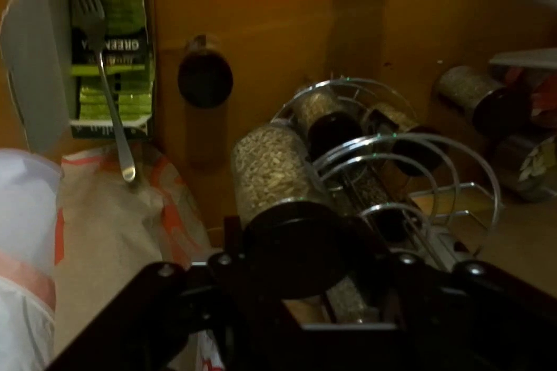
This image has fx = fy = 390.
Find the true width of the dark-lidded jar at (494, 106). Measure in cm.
4.6 cm.
